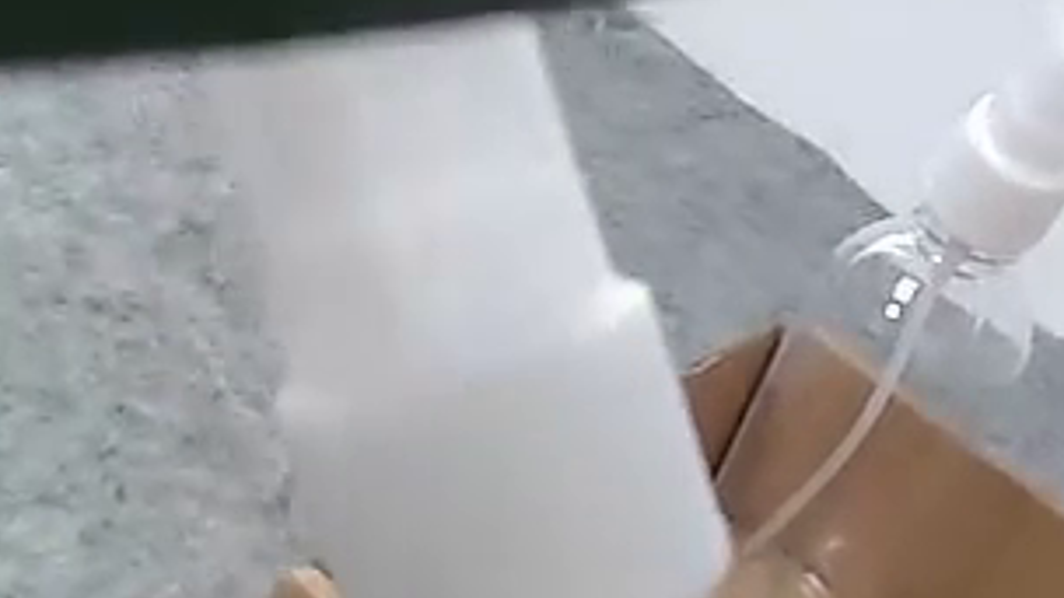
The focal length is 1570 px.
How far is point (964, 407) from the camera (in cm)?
31.2
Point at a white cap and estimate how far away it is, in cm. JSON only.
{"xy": [1002, 187], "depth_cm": 26.3}
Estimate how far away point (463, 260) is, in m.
0.077
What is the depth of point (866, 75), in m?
0.526
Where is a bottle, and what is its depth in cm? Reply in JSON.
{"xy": [915, 302], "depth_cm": 29.3}
